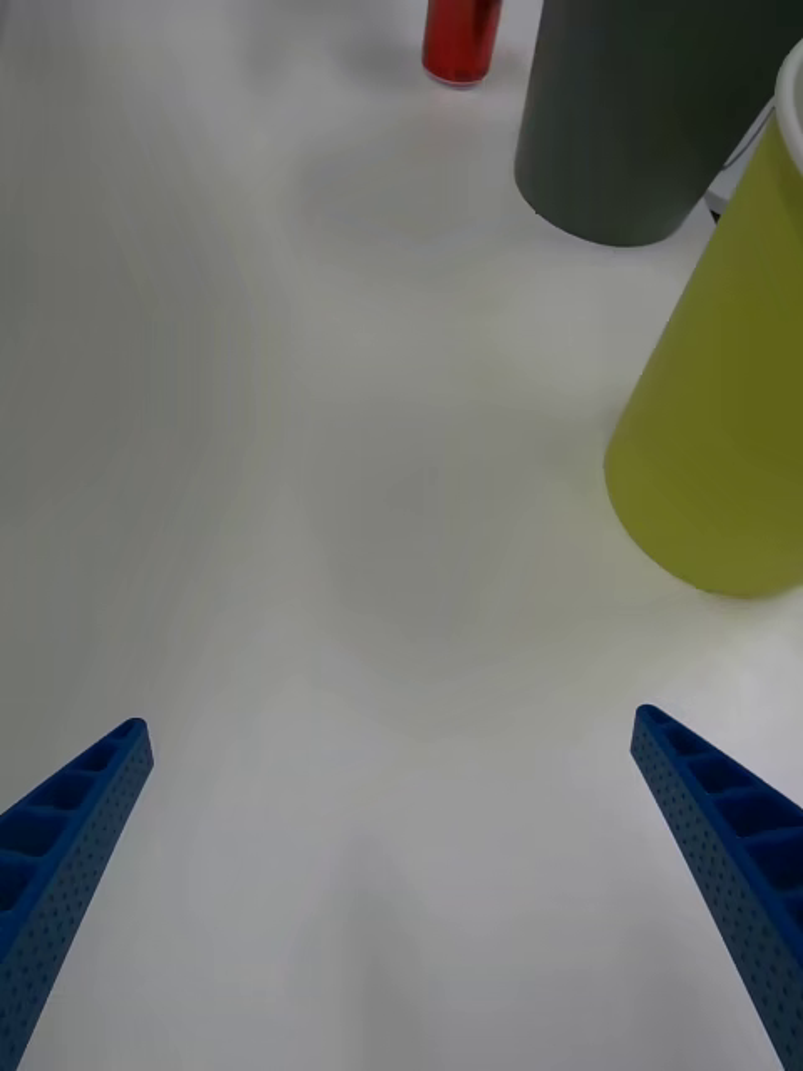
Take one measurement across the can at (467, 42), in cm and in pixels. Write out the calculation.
Physical size ≈ 6.7 cm
Endpoints: (423, 36), (494, 46)
Apparent size = √((494 - 423)² + (46 - 36)²) = 72 px
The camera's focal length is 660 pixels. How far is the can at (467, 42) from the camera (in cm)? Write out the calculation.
Depth = focal length · physical size / apparent size = 660 · 6.7 / 72 = 61.4 cm
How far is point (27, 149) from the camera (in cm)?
49.2
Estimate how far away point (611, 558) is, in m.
0.42
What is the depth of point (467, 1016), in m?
0.29
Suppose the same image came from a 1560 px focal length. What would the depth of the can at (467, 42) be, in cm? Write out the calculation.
Depth = focal length · physical size / apparent size = 1560 · 6.7 / 72 = 145.2 cm
